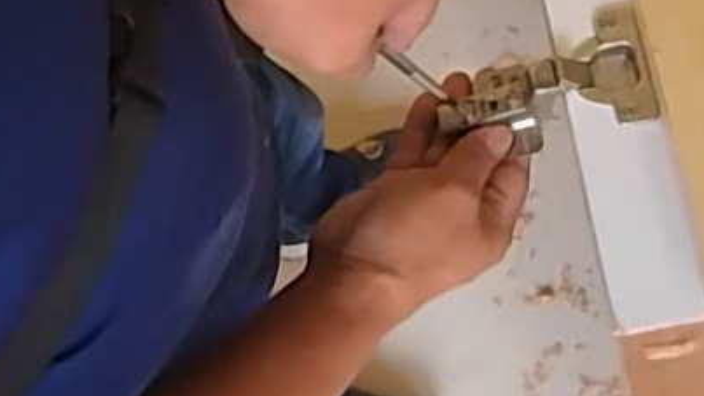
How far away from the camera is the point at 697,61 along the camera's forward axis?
0.441 metres

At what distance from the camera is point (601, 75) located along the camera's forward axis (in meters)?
0.478

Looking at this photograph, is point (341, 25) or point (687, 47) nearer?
point (341, 25)

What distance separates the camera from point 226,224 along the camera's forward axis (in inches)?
15.07

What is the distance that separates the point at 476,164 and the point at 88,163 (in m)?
0.223

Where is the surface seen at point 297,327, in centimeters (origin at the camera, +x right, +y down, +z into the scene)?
(-2.2, 5.4, 43.2)

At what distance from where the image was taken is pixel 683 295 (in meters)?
0.442

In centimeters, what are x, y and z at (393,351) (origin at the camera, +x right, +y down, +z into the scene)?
(5.6, 18.9, 125.7)

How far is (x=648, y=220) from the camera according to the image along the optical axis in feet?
1.495

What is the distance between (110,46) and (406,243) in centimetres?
18.2

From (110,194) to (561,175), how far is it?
1.023 meters

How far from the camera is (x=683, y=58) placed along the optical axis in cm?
44.3

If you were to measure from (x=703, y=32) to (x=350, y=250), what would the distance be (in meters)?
0.194

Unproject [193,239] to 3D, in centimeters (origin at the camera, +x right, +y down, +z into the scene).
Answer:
(-5.5, 1.4, 36.0)

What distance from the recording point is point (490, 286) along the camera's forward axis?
4.101ft

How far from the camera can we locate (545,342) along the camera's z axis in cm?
122.4

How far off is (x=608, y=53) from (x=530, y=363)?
0.796 meters

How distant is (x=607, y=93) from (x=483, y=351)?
2.645ft

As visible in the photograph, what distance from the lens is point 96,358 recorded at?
0.339 m
